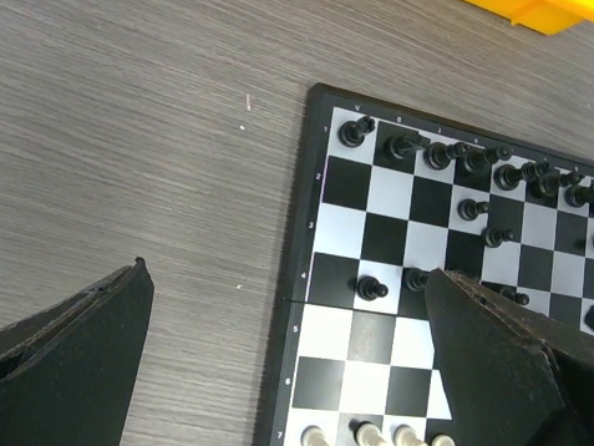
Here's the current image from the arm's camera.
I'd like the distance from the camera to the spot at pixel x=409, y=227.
0.325 metres
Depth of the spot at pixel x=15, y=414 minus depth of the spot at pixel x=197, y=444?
-0.214 metres
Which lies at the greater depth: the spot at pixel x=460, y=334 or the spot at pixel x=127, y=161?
the spot at pixel x=127, y=161
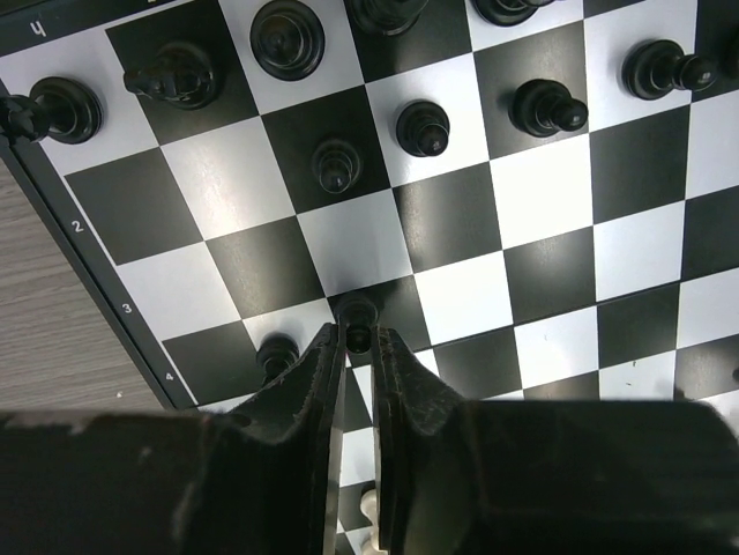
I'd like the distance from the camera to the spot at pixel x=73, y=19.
0.116 metres
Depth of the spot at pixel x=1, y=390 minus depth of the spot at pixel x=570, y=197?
0.041 metres
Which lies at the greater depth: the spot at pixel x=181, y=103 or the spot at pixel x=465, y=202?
the spot at pixel x=465, y=202
